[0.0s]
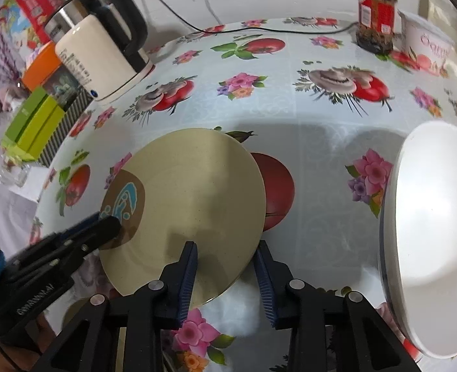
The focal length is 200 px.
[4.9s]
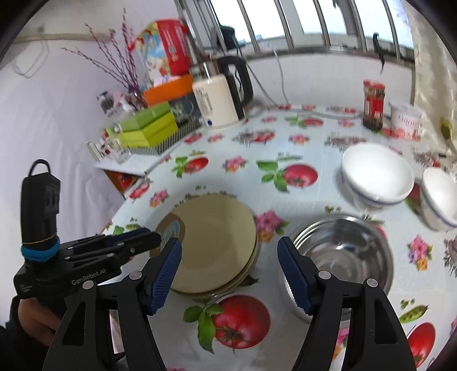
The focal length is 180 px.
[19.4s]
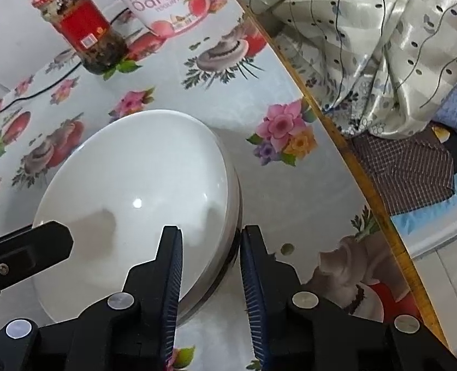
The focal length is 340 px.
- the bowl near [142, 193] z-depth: 18.1 centimetres
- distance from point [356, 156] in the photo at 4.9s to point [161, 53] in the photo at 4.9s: 76.7 centimetres
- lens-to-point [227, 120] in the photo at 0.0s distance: 19.0 centimetres
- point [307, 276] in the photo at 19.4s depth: 17.5 centimetres
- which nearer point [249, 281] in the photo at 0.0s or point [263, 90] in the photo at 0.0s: point [249, 281] in the photo at 0.0s
